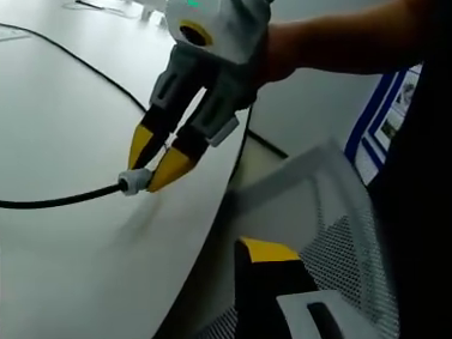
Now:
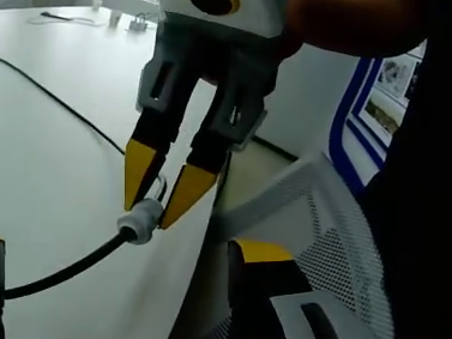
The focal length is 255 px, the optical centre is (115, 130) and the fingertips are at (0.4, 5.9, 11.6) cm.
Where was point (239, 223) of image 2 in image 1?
[252, 199]
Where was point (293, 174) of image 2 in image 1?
[303, 157]
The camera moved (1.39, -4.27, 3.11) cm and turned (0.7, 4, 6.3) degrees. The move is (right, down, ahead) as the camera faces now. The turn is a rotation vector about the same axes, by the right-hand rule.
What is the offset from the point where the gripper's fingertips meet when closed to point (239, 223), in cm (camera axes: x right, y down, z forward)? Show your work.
In image 1: (252, 199)
Lens distortion: too large to triangulate
Depth by eye ≈ 30.1 cm
Right of the camera ≈ 16.8 cm
Down from the camera ≈ 12.7 cm
Offset = (right, down, depth) − fingertips = (16.8, 12.7, 30.1) − (0.4, 5.9, 11.6) = (16.4, 6.8, 18.5) cm
If I closed now, would that point be between the fingertips? no
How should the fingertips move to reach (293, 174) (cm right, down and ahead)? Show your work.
In image 1: (303, 157)
Lens distortion: too large to triangulate
Depth by eye ≈ 25.3 cm
Right of the camera ≈ 21.7 cm
Down from the camera ≈ 5.4 cm
Offset = (right, down, depth) − fingertips = (21.7, 5.4, 25.3) − (0.4, 5.9, 11.6) = (21.3, -0.5, 13.7) cm
If I closed now, would that point be between the fingertips? no
